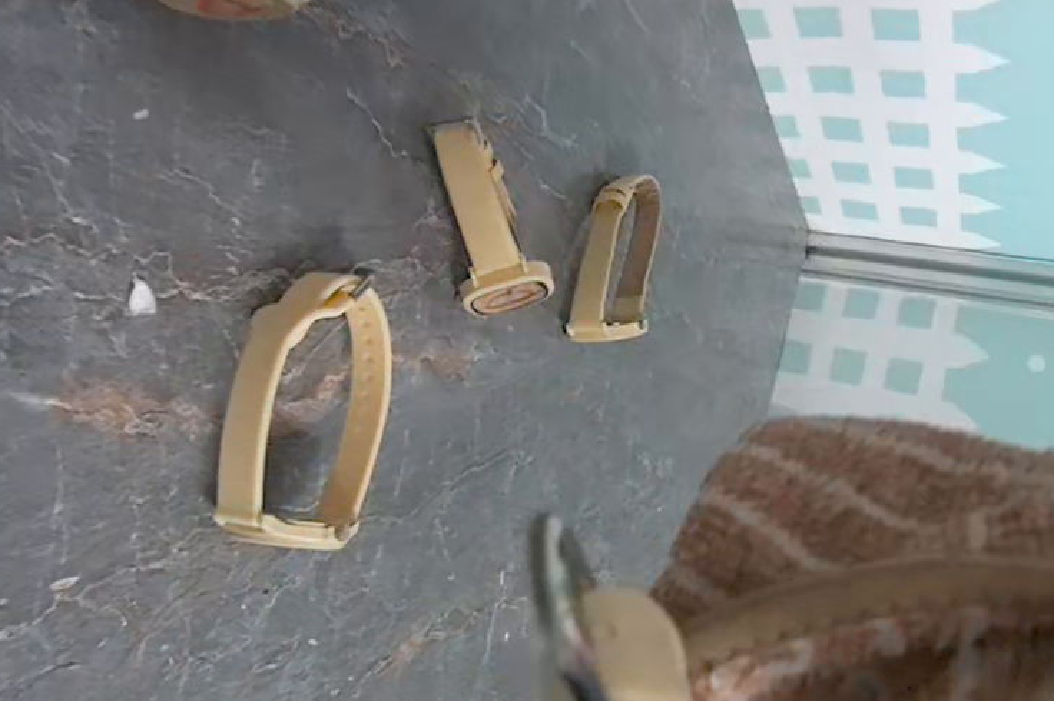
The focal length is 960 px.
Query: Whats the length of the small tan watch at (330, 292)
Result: approx. 7.9 cm
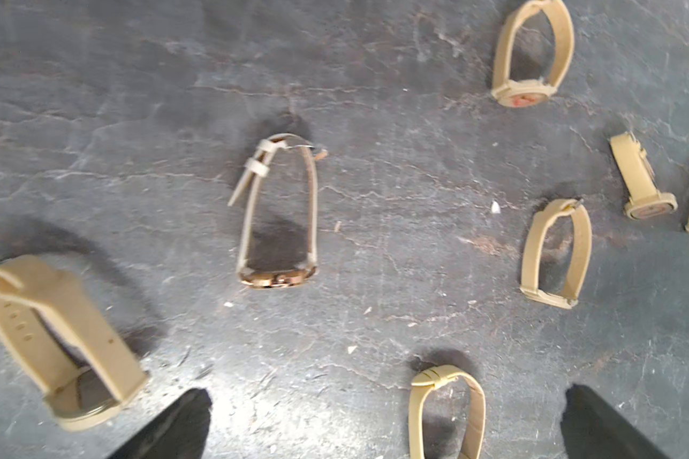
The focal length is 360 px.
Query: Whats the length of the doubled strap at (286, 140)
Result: approx. 7.1 cm
